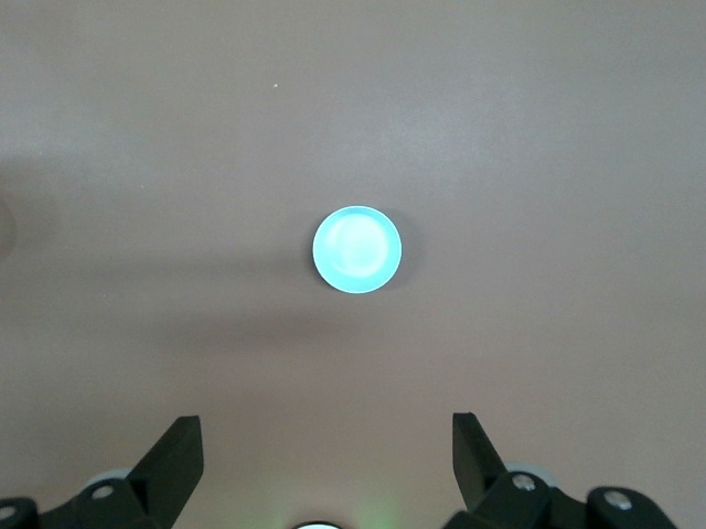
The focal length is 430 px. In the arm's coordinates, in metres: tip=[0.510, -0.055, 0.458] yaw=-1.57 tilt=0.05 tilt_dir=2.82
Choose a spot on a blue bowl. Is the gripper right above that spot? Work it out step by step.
Blue bowl: at (356, 239)
Spot straight below the gripper: (349, 257)
Offset right in the picture ≈ 0.010 m
Offset up in the picture ≈ 0.025 m
Picture right, in the arm's axes = (cos(yaw), sin(yaw)) = (cos(-1.57), sin(-1.57)) = (0.001, -1.000)
Picture up, in the arm's axes = (-sin(yaw), cos(yaw)) = (1.000, 0.001)
Move = offset right × picture right + offset up × picture up = 0.010 × (0.001, -1.000) + 0.025 × (1.000, 0.001) = (0.025, -0.010) m
Goal = tip + move = (0.510, -0.055) + (0.025, -0.010) = (0.535, -0.065) m
Length of the move = √(0.025² + (-0.010)²) = 0.027 m
Lined up (within 0.02 m)? 0.027 ≥ 0.02, so no
